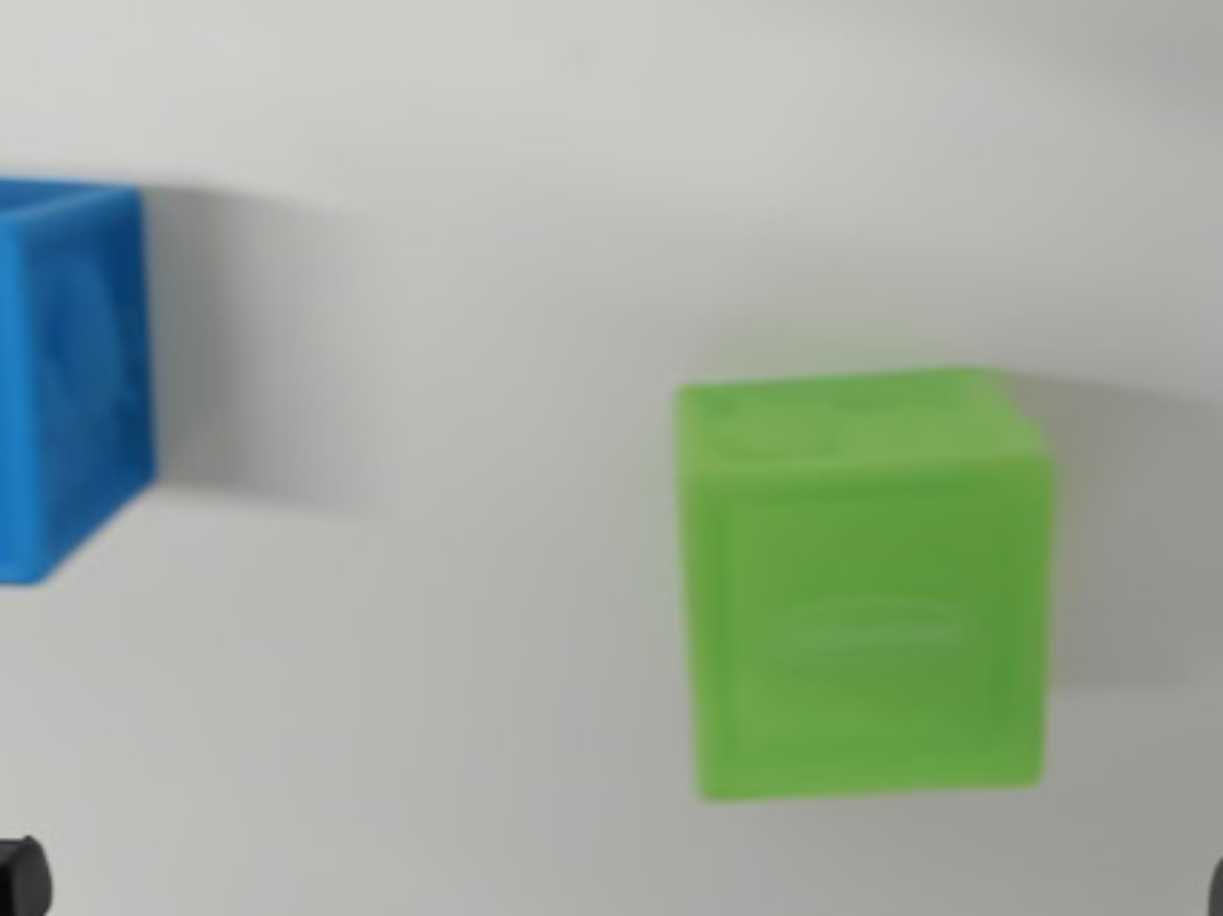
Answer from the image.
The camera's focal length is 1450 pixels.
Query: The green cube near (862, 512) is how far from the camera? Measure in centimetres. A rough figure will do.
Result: 21
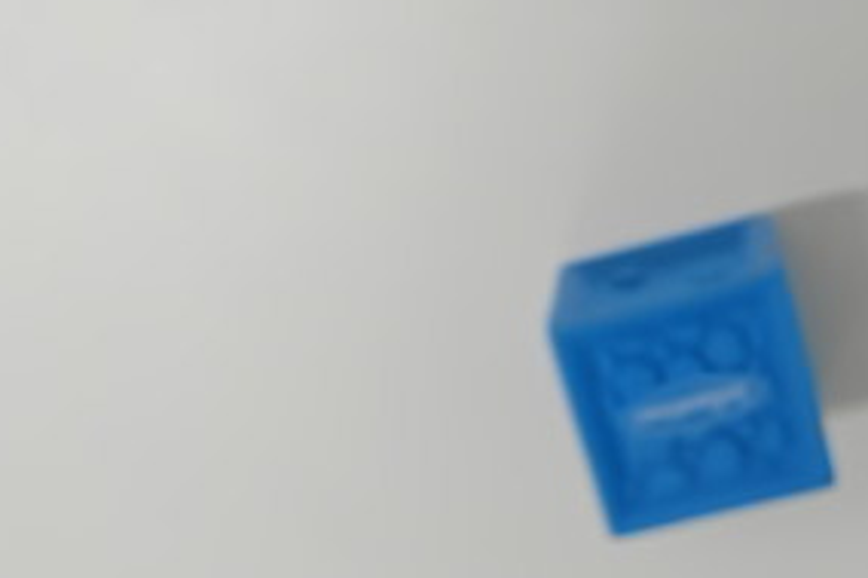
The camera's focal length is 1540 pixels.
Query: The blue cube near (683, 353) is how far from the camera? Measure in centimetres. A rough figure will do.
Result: 34
